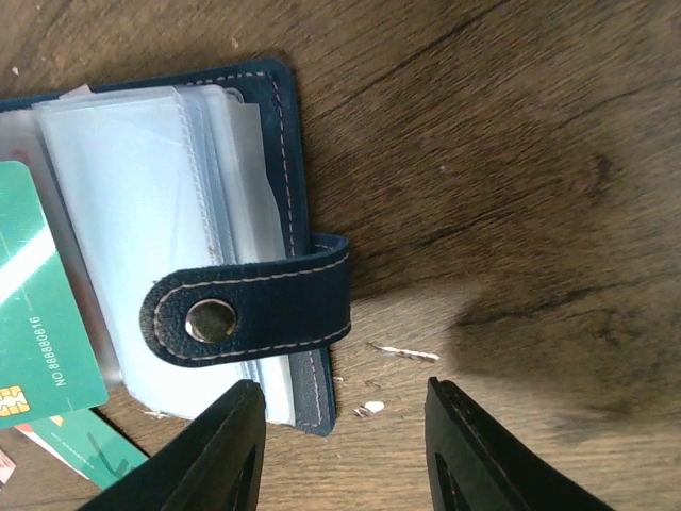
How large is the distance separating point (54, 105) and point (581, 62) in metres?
0.120

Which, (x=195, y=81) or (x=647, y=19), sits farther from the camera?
(x=195, y=81)

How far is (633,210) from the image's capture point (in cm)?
7.6

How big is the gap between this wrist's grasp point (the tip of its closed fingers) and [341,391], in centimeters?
2.7

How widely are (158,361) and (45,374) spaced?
0.133 feet

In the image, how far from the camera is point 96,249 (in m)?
0.117

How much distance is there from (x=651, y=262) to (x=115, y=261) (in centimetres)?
12.8

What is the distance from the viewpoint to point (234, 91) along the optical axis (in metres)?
0.092

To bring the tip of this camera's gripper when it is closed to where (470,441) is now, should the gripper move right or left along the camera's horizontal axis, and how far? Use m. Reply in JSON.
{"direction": "right", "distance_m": 0.020}

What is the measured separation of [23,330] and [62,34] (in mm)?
88

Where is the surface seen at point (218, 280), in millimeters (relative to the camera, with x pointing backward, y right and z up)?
(-81, -23, -5)

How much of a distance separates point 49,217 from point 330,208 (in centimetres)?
8.6

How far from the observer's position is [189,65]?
101 millimetres

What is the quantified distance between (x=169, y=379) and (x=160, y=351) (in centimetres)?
5.4

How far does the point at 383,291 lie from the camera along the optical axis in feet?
0.340

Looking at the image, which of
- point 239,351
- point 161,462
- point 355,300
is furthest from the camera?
point 355,300

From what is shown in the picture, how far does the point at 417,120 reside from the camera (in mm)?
85

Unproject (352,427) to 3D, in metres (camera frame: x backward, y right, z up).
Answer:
(-0.126, 0.004, -0.052)

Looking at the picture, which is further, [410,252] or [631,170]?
[410,252]

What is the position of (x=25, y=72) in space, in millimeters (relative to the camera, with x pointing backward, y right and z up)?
(-123, -94, 55)

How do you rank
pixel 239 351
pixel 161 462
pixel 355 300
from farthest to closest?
pixel 355 300, pixel 239 351, pixel 161 462

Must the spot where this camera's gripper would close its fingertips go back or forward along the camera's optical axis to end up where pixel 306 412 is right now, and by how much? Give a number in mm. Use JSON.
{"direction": "forward", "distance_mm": 27}

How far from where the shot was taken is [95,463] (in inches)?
7.88

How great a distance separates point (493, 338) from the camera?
9.7 centimetres

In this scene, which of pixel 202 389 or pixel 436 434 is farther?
pixel 202 389

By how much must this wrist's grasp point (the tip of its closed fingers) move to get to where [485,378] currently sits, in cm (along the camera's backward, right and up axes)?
(-0.7, 3.5, 0.4)

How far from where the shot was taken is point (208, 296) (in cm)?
8.1
